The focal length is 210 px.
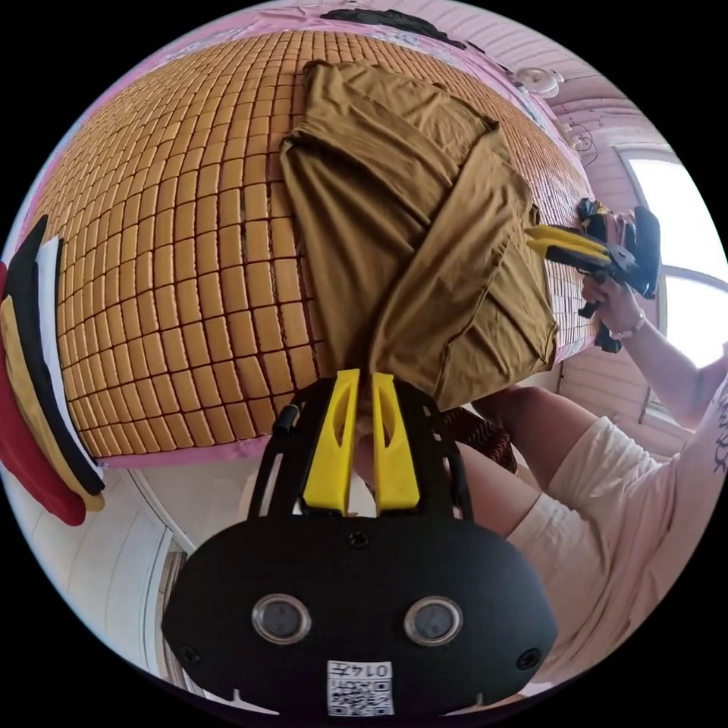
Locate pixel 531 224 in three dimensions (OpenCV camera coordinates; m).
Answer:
(0.369, -0.329, 0.317)

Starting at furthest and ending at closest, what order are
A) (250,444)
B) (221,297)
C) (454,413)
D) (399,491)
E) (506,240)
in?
(454,413) → (506,240) → (250,444) → (221,297) → (399,491)

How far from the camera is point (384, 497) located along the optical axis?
62mm

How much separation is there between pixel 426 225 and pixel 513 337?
25.6 cm

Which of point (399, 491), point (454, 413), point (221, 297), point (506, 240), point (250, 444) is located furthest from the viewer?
point (454, 413)

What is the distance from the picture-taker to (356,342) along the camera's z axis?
0.235 m

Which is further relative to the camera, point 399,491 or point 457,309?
point 457,309

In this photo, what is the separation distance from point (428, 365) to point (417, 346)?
3.2 centimetres

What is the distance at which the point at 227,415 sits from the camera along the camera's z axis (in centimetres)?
20.5

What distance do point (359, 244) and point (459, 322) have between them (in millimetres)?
172

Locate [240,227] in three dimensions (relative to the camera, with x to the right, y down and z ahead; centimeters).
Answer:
(-12.8, -14.6, 16.4)

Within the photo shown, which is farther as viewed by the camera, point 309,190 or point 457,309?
point 457,309

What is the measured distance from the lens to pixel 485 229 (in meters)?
0.270

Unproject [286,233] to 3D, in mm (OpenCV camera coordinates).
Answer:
(-82, -141, 183)

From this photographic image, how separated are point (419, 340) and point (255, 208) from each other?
0.244m

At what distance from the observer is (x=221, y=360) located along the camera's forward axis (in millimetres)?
192

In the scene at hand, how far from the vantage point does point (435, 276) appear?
0.250 metres

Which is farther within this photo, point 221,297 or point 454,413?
point 454,413

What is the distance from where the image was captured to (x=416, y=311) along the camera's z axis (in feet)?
0.833

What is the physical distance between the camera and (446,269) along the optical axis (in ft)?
0.843

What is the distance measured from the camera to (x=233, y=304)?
0.183 m

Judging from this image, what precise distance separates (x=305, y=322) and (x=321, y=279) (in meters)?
0.048

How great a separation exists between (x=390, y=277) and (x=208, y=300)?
0.653 feet
